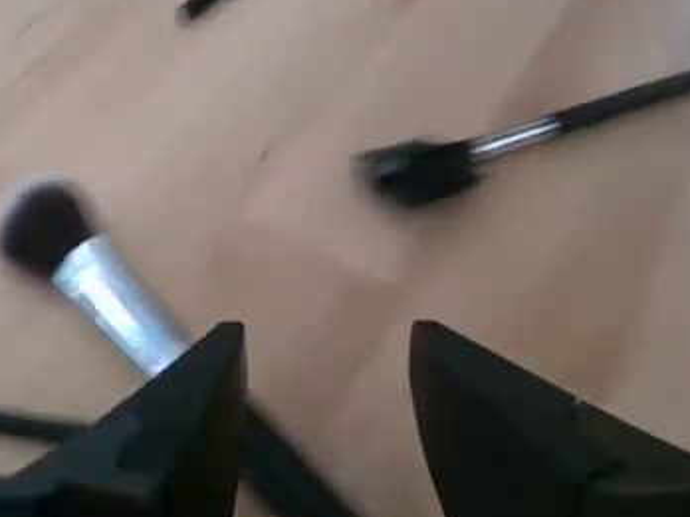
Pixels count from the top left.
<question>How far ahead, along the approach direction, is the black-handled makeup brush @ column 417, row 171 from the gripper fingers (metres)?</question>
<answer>0.055</answer>
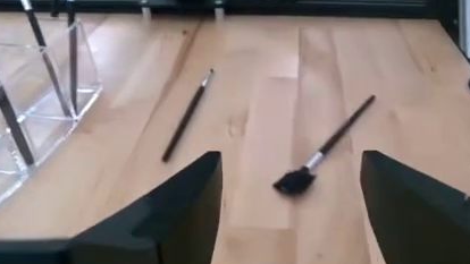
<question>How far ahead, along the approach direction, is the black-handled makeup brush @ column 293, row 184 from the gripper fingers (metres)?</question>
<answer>0.142</answer>
